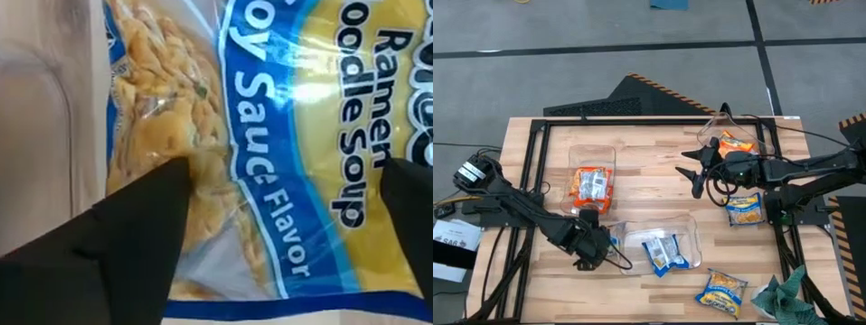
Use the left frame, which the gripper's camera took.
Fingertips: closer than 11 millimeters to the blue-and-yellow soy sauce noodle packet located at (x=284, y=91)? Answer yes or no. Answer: No
